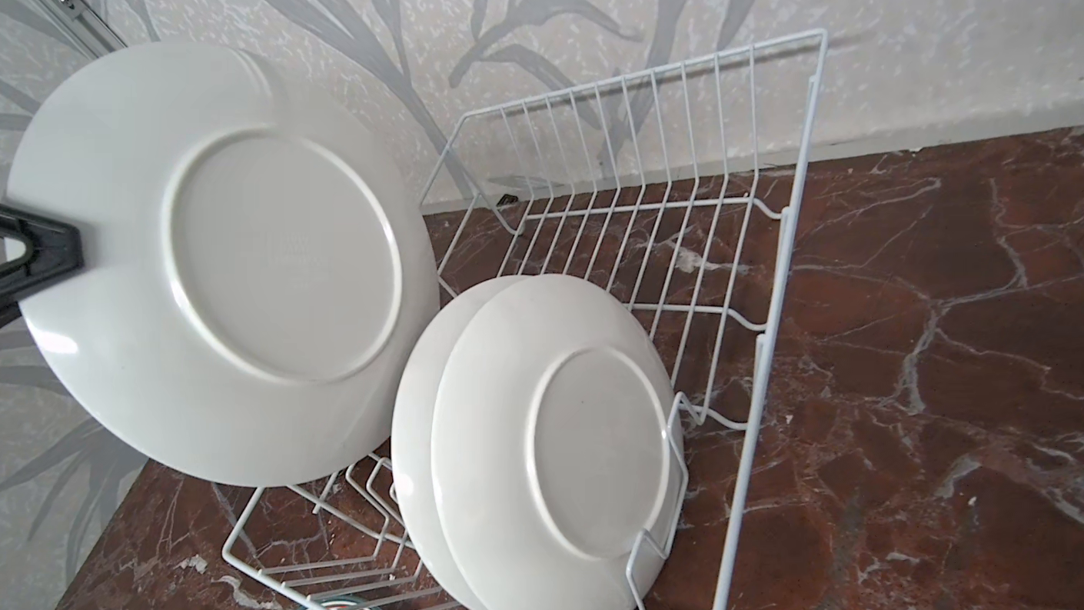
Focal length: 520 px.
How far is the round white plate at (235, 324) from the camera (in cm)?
22.0
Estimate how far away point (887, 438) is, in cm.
32.7
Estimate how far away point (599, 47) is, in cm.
49.1
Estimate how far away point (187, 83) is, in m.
0.221
